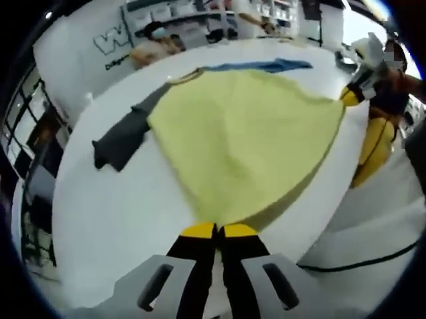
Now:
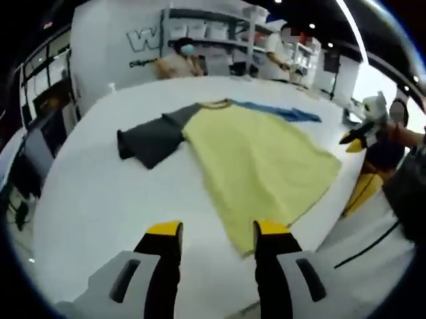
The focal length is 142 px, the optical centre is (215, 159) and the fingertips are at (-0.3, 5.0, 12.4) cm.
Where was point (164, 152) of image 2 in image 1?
[131, 149]
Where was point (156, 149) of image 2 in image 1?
[121, 149]
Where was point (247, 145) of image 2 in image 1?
[220, 115]
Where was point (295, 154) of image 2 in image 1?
[281, 109]
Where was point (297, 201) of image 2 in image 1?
[290, 171]
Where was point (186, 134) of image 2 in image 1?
[150, 122]
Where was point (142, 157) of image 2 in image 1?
[113, 161]
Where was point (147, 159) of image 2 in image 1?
[116, 161]
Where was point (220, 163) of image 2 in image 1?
[186, 145]
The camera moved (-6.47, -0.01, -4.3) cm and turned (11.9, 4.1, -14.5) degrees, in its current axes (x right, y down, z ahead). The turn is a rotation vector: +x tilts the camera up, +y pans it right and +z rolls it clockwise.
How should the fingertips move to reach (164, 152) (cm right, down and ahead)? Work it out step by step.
Match in image 1: (131, 149)
Lens distortion: too large to triangulate
Estimated depth ≈ 26.1 cm
Right of the camera ≈ -10.0 cm
Down from the camera ≈ -1.4 cm
From the fingertips = (right, down, depth) - fingertips = (-10.0, -1.4, 26.1) - (-0.3, 5.0, 12.4) = (-9.7, -6.4, 13.7) cm
Between the fingers? no
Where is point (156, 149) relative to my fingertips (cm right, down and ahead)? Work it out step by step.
Match in image 1: (121, 149)
Lens distortion: too large to triangulate
Estimated depth ≈ 26.2 cm
Right of the camera ≈ -11.7 cm
Down from the camera ≈ -2.0 cm
From the fingertips = (right, down, depth) - fingertips = (-11.7, -2.0, 26.2) - (-0.3, 5.0, 12.4) = (-11.4, -7.0, 13.8) cm
Between the fingers? no
